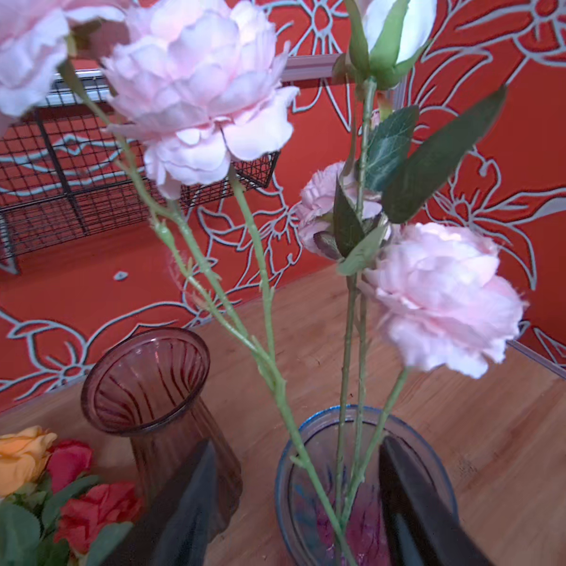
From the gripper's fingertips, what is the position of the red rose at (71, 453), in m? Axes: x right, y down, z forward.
(-0.259, 0.145, 0.274)

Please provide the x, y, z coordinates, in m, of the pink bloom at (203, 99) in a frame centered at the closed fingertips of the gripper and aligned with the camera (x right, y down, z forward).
(-0.031, -0.107, 0.016)

